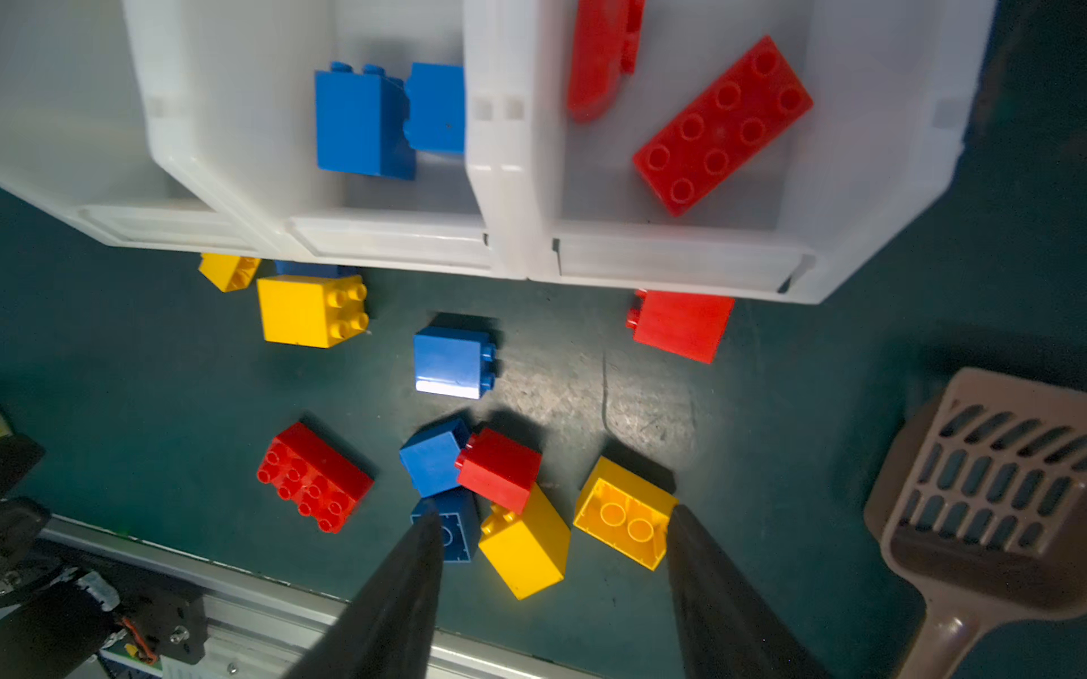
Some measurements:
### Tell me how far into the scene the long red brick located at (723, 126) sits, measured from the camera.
15.4 centimetres or so.

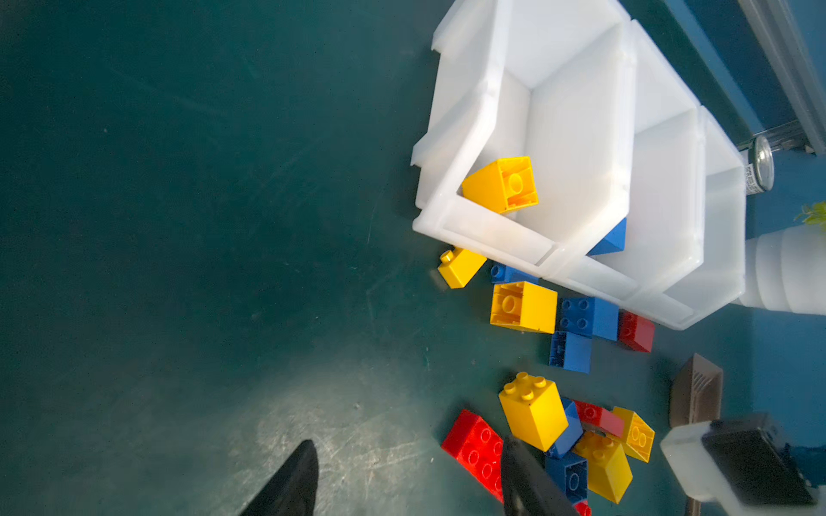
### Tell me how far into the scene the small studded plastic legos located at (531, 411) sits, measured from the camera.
20.9 centimetres or so.

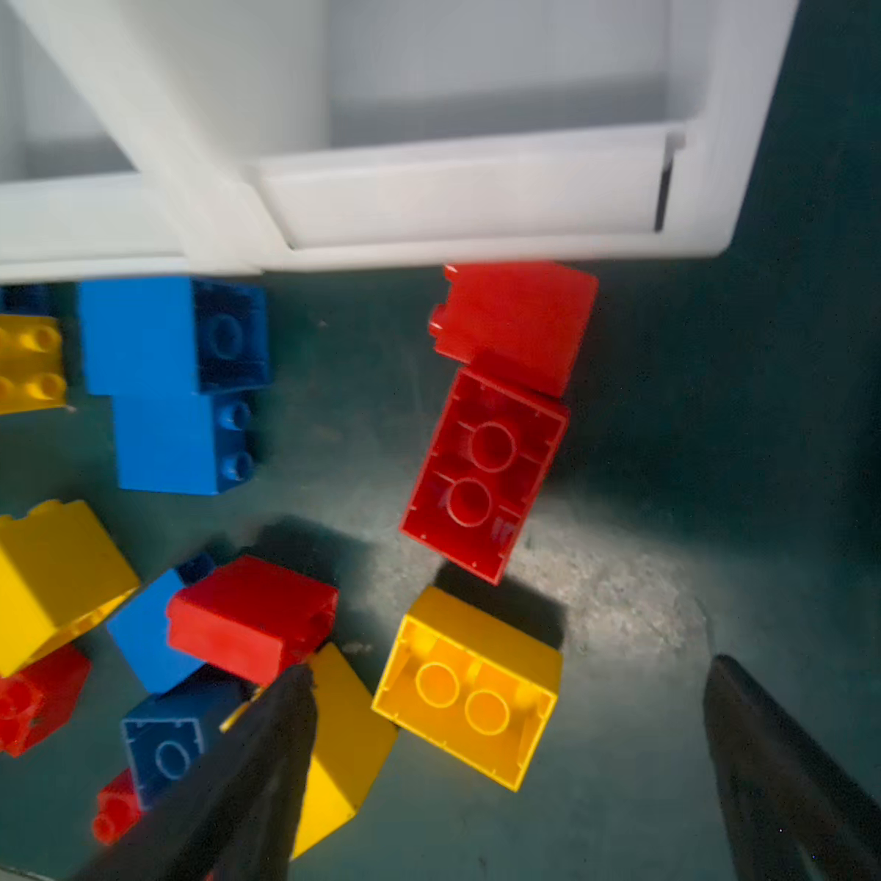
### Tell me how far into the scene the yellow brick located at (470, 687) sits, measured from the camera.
14.7 centimetres or so.

